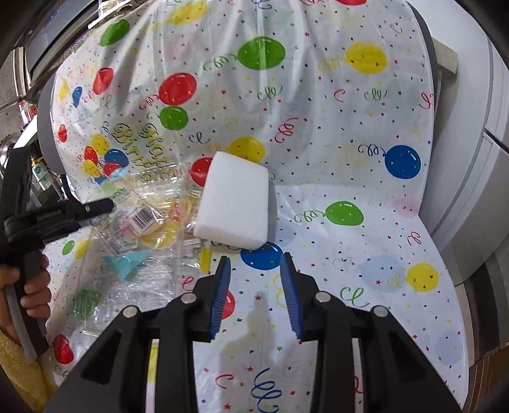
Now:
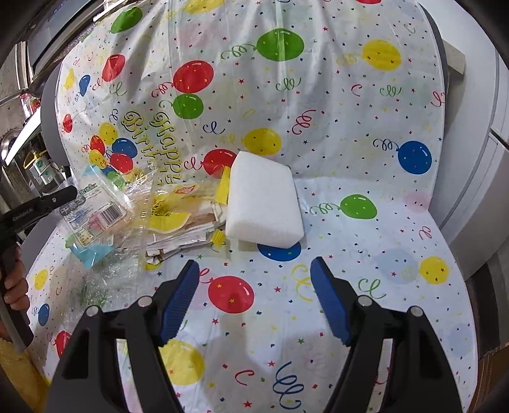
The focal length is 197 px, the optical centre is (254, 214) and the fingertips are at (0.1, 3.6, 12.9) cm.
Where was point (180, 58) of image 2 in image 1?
[165, 71]
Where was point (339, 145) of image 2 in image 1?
[323, 152]
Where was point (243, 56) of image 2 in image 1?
[225, 66]
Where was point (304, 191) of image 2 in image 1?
[289, 199]
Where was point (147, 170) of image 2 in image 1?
[138, 179]
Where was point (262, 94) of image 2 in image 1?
[244, 103]
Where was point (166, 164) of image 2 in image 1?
[156, 173]
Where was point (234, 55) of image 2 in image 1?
[216, 66]
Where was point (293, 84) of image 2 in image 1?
[274, 93]
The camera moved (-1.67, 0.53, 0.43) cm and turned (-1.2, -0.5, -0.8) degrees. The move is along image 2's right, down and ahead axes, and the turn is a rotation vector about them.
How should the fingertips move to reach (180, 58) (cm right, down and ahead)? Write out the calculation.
Match in image 1: (165, 71)
Lens distortion: too large to triangulate
Depth ≈ 16.3 cm
Right of the camera ≈ -8.6 cm
Down from the camera ≈ -18.1 cm
Offset = (right, down, depth) − fingertips = (-8.6, -18.1, 16.3) − (0.1, 3.6, 12.9) = (-8.7, -21.7, 3.4) cm
Between the fingers? no
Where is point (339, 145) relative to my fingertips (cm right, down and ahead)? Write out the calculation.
Match in image 1: (323, 152)
Lens distortion: too large to triangulate
Depth ≈ 21.2 cm
Right of the camera ≈ 10.4 cm
Down from the camera ≈ -8.3 cm
Offset = (right, down, depth) − fingertips = (10.4, -8.3, 21.2) − (0.1, 3.6, 12.9) = (10.3, -11.9, 8.3) cm
Between the fingers? no
